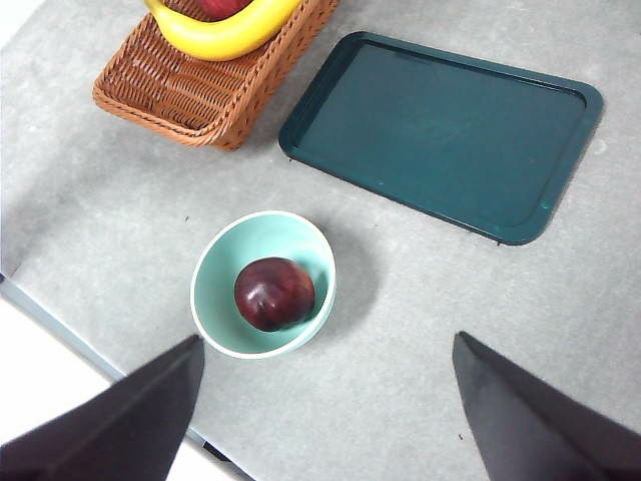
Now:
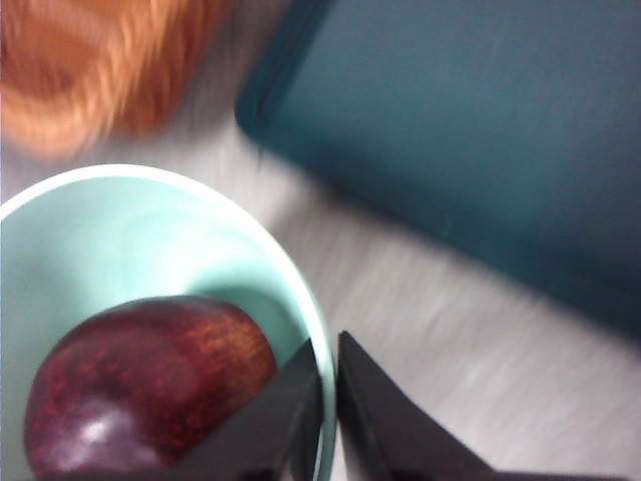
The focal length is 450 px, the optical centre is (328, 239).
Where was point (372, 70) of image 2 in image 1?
[348, 120]
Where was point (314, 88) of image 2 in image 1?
[319, 128]
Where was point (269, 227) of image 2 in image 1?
[293, 194]
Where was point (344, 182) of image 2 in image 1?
[331, 171]
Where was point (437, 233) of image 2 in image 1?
[375, 192]
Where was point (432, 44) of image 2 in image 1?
[377, 108]
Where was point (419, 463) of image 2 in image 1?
on the gripper
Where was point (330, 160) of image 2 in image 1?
[325, 161]
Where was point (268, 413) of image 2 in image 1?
on the gripper
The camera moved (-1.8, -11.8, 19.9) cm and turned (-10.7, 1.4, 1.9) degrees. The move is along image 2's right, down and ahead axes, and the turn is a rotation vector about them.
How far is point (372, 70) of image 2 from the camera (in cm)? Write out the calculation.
Match in image 1: (348, 120)
Lens distortion: small
Corrected for the turn = (348, 120) rotated by (10.7, -1.4, -1.9) degrees = (332, 24)
Parallax in y = 24 - 70 = -46 px
Pixels from centre = 24 - 239 = -215 px
Depth = (focal length * move down - pixels from centre * move ahead) / parallax = (450 * (-11.8) - (-215) * 19.9) / (-46) = (-5310 - (-4278.5)) / (-46) = -1031.5 / (-46) = 22.4 cm
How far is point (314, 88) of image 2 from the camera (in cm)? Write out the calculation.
Match in image 1: (319, 128)
Lens distortion: small
Corrected for the turn = (319, 128) rotated by (10.7, -1.4, -1.9) degrees = (302, 34)
Parallax in y = 34 - 88 = -54 px
Pixels from centre = 34 - 239 = -205 px
Depth = (focal length * move down - pixels from centre * move ahead) / parallax = (450 * (-11.8) - (-205) * 19.9) / (-54) = (-5310 - (-4079.5)) / (-54) = -1230.5 / (-54) = 22.8 cm
